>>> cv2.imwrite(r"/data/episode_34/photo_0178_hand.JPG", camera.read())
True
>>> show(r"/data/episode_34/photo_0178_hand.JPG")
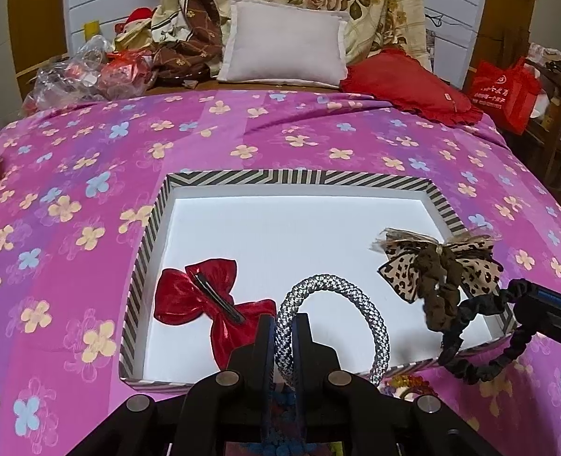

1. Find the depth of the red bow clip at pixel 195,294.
21.8 cm.
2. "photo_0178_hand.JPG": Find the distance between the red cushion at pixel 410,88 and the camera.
65.8 cm.
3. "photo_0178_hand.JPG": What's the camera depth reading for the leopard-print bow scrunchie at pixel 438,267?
24.2 cm.
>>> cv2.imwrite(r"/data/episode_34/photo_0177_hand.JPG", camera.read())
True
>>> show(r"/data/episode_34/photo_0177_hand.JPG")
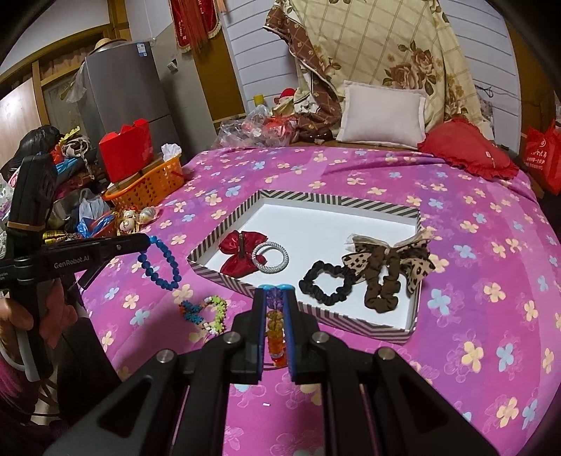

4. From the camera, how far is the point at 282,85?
103.5 cm.
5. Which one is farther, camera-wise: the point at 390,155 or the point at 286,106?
The point at 286,106.
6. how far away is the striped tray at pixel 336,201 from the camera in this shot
37.7 cm.
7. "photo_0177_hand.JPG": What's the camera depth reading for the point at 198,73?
119.0 cm.
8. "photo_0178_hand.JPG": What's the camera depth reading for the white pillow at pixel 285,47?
77.2 cm.
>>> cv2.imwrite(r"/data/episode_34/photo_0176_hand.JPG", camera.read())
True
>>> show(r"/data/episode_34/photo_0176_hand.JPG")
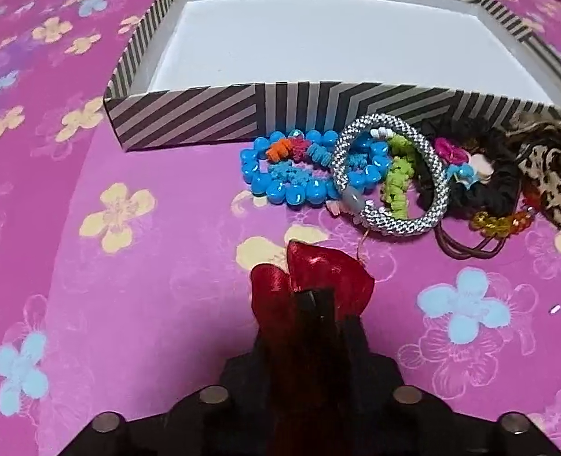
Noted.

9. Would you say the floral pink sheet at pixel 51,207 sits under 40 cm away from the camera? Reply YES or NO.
YES.
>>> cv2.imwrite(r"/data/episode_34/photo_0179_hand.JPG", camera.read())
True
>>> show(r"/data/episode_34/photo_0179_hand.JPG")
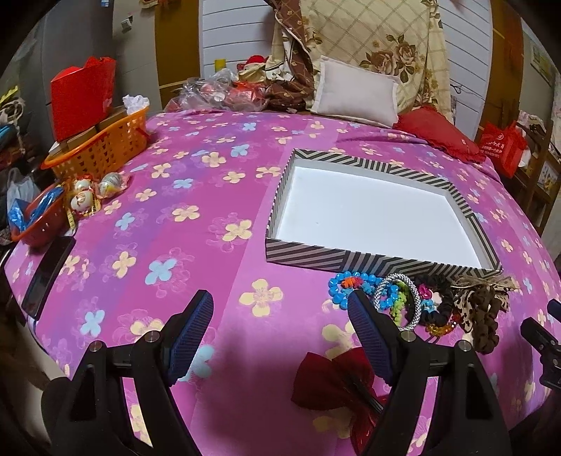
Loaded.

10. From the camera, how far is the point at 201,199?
31.2 cm.
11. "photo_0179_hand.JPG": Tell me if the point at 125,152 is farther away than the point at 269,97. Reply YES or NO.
NO.
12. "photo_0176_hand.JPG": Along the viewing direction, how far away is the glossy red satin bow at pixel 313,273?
11.2 cm.
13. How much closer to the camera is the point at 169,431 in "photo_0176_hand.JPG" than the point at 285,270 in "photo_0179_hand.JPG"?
16.1 cm.
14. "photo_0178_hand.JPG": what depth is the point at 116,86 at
66.7 cm.
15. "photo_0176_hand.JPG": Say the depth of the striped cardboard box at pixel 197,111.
16.6 cm.
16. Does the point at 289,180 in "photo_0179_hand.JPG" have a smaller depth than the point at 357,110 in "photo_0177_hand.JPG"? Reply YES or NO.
YES.
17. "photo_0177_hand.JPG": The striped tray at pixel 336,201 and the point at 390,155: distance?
34.6 cm.
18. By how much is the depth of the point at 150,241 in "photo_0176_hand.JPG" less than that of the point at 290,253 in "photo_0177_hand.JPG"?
18.3 cm.
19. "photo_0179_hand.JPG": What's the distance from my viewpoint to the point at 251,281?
21.4 cm.
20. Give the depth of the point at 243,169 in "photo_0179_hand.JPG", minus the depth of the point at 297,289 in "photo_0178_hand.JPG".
25.4 cm.
